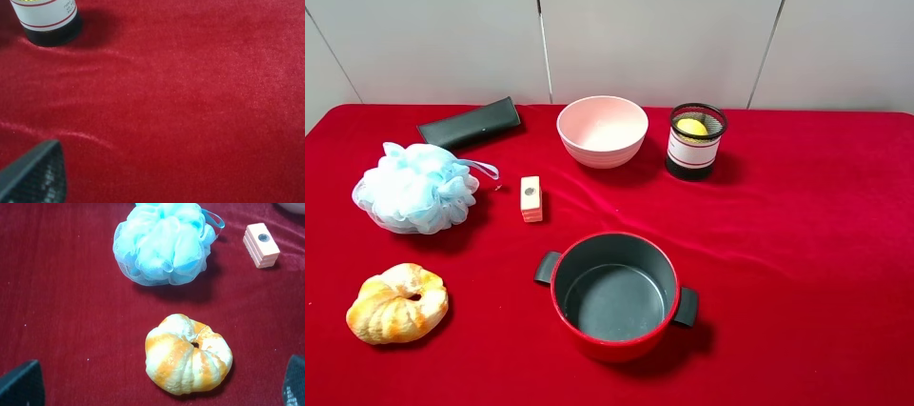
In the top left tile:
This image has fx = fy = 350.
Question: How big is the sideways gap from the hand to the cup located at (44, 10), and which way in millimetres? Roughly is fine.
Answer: left: 186

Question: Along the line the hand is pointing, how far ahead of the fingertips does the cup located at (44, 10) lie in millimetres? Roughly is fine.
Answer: 355

